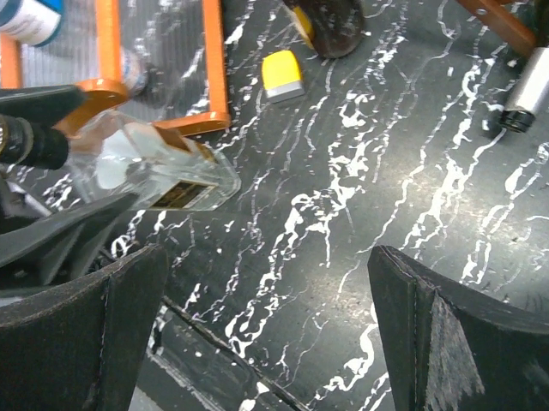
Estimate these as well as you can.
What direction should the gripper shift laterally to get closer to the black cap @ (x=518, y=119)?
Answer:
right
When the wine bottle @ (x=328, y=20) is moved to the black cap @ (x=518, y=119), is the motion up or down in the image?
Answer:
down
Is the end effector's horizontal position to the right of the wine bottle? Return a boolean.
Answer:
False
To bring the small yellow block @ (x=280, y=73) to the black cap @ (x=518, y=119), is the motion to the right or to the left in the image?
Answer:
right
